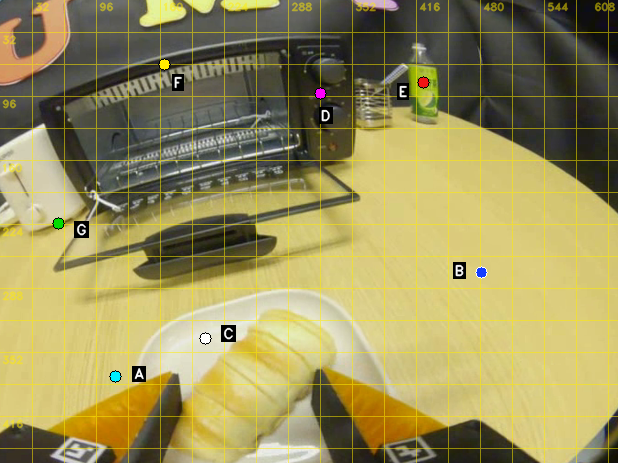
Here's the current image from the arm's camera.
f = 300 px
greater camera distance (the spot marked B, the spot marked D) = spot marked D
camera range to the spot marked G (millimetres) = 296
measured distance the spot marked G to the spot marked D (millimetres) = 383
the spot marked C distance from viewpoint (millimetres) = 165
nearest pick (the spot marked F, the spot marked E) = spot marked F
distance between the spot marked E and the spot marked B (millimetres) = 457
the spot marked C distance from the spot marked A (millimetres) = 70
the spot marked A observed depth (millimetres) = 135
